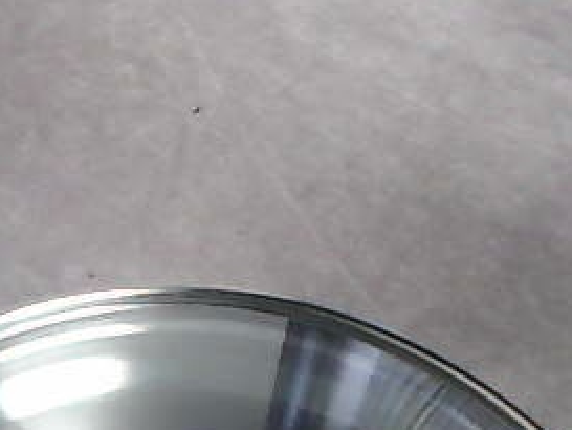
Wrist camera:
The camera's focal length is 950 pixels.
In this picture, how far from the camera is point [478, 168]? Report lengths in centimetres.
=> 47.6 cm, roughly.
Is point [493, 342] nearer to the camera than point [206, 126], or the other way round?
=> It looks like point [493, 342] is nearer.
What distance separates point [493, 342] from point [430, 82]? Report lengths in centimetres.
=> Roughly 18.4 cm in a straight line.
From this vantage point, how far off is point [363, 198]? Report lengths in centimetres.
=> Roughly 45.0 cm.
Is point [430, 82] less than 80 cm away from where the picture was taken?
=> Yes
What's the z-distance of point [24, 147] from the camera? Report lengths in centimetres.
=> It's about 44.8 cm away.
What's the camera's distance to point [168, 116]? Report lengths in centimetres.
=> About 48.0 cm from the camera.
